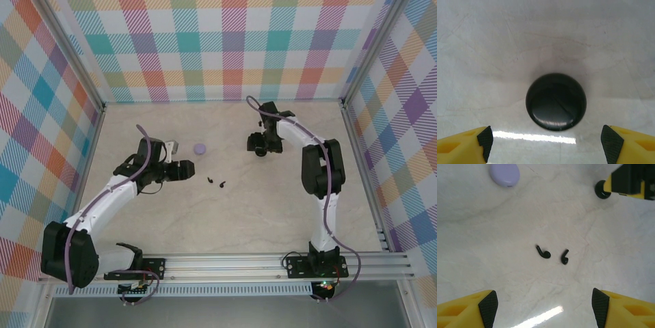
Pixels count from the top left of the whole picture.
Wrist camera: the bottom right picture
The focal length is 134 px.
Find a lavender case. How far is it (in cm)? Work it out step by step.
Position in the image: (504, 173)
Opposite edges: (490, 175), (520, 175)
Apparent span = 520 - 490 = 30 px
Physical span: about 4.8 cm
Depth = focal length * physical span / apparent span = 134 * 4.8 / 30 = 21.4 cm
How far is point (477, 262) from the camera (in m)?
0.20
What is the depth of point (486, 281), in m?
0.20
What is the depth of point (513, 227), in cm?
23.2
